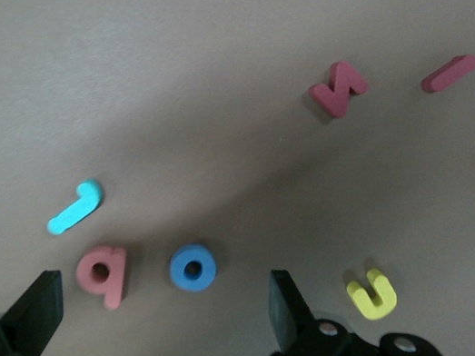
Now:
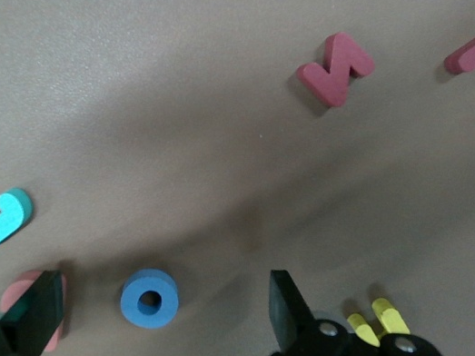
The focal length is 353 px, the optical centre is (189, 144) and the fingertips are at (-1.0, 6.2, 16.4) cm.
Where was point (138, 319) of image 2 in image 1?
[184, 283]
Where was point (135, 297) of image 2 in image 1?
[182, 266]
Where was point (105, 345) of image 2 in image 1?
[157, 305]
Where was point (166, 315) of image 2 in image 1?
[206, 280]
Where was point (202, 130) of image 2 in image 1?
[233, 134]
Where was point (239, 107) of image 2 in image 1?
[263, 116]
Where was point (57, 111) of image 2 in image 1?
[117, 117]
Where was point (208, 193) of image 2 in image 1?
[239, 185]
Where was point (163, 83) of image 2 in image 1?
[201, 95]
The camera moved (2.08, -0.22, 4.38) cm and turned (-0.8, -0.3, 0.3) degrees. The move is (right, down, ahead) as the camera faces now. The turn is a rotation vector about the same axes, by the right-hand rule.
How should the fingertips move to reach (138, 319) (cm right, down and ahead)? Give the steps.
Match in image 1: (184, 283)
Lens distortion: small
Without the rotation = (184, 283) rotated by (0.8, 0.3, -0.3) degrees = (187, 277)
Disparity in x = 187 − 138 = 49 px
Pixels from centre = 187 − 189 = -2 px
Depth = (focal length × move right − pixels from centre × move ahead) / disparity = (353 × 2.08 − (-2) × 4.38) / 49 = (734.24 − (-8.76)) / 49 = 743 / 49 = 15.2 cm
Right of the camera = (x − centre x) × depth / focal length = (138 − 189) × 15.2 / 353 = -2.2 cm
Down from the camera = (y − centre y) × depth / focal length = (319 − 144) × 15.2 / 353 = 7.5 cm
Offset = (right, down, depth) − fingertips = (-2.2, 7.5, 15.2) − (-1.0, 6.2, 16.4) = (-1.2, 1.3, -1.2) cm
Between the fingers? maybe
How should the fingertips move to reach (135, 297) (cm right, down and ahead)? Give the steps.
Match in image 1: (182, 266)
Lens distortion: small
Without the rotation = (182, 266) rotated by (0.8, 0.3, -0.3) degrees = (185, 261)
Disparity in x = 185 − 135 = 50 px
Pixels from centre = 185 − 189 = -4 px
Depth = (focal length × move right − pixels from centre × move ahead) / disparity = (353 × 2.08 − (-4) × 4.38) / 50 = (734.24 − (-17.52)) / 50 = 751.76 / 50 = 15.0 cm
Right of the camera = (x − centre x) × depth / focal length = (135 − 189) × 15.0 / 353 = -2.3 cm
Down from the camera = (y − centre y) × depth / focal length = (297 − 144) × 15.0 / 353 = 6.5 cm
Offset = (right, down, depth) − fingertips = (-2.3, 6.5, 15.0) − (-1.0, 6.2, 16.4) = (-1.3, 0.3, -1.4) cm
Between the fingers? yes
